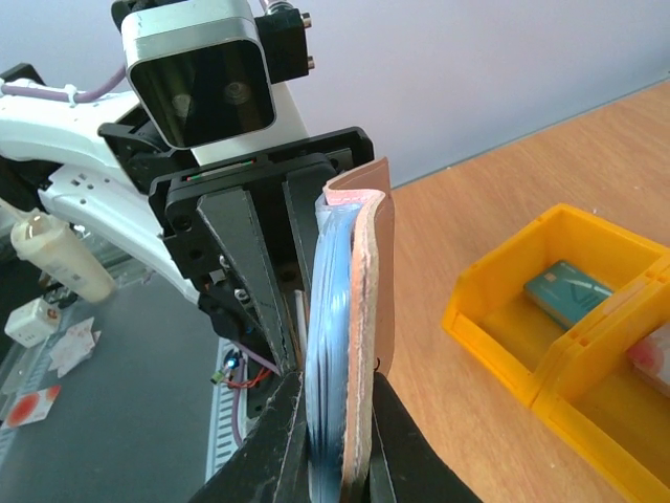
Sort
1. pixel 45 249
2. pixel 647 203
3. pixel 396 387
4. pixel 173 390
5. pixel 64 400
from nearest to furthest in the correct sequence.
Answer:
pixel 396 387, pixel 647 203, pixel 173 390, pixel 64 400, pixel 45 249

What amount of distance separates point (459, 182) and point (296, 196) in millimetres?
530

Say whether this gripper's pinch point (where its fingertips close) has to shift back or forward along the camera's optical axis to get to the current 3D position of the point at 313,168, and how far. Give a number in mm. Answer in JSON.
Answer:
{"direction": "forward", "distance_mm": 72}

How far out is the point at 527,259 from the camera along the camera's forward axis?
17.12 inches

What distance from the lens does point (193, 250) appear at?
19.1 centimetres

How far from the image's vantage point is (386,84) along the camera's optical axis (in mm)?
647

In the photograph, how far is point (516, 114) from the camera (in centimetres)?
70.8

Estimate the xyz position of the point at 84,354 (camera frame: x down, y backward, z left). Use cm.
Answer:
(17.2, -66.1, 40.2)

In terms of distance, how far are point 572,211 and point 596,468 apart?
23.6cm

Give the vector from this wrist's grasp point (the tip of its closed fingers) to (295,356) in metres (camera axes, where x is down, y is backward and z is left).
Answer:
(0.000, -0.034, 0.012)

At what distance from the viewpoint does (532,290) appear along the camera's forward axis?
43.8cm

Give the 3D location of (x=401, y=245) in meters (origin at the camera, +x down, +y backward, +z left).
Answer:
(-0.004, -0.589, -0.099)

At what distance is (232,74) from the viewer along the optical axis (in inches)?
5.14

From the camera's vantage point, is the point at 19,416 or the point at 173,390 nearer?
the point at 173,390

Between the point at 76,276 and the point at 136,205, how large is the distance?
378mm

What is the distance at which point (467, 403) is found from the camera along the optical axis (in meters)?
0.400

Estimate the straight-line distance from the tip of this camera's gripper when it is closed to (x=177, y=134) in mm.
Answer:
104

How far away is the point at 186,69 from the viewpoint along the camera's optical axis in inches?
4.90

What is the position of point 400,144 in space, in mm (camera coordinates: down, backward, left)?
(-181, -715, -119)

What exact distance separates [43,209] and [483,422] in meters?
0.495

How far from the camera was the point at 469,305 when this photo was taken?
1.412ft

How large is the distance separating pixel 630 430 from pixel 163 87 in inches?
16.32

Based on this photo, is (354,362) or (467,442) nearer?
(354,362)

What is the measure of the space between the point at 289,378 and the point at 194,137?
99 mm

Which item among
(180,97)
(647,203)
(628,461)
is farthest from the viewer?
(647,203)

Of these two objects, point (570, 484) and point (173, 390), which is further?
point (173, 390)

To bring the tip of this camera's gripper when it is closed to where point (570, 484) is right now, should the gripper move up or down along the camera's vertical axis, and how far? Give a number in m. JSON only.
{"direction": "down", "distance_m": 0.155}
